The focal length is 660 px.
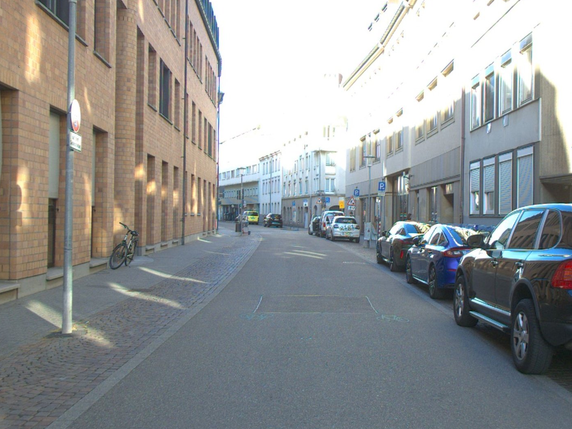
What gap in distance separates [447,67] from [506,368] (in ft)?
67.4

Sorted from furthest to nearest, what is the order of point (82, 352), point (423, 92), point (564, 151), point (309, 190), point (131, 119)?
1. point (309, 190)
2. point (423, 92)
3. point (131, 119)
4. point (564, 151)
5. point (82, 352)

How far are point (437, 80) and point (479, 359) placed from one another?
2207cm

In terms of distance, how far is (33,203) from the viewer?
1226 centimetres

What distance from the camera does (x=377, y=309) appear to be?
1071 centimetres

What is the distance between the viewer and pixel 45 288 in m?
12.9

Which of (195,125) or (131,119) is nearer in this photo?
(131,119)

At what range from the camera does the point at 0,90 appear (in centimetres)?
1145

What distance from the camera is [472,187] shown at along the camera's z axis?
21.7 meters

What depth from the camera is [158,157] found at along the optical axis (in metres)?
25.4

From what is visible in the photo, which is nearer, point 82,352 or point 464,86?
point 82,352

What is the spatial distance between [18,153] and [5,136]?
0.36 meters

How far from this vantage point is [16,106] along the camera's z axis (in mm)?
11615

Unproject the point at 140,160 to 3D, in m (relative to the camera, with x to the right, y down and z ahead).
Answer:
(-4.96, -1.76, 22.83)

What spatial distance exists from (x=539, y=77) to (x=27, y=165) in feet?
37.8

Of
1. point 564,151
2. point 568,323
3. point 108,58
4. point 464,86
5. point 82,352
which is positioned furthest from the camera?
point 464,86

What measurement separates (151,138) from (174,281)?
9574 mm

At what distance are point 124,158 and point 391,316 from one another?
12524 mm

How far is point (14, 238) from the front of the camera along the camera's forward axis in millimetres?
11614

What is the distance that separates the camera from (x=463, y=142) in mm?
22463

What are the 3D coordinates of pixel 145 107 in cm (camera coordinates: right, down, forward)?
(-481, -349, 2284)

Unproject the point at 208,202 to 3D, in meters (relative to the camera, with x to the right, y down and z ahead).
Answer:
(-5.13, -0.79, 44.01)
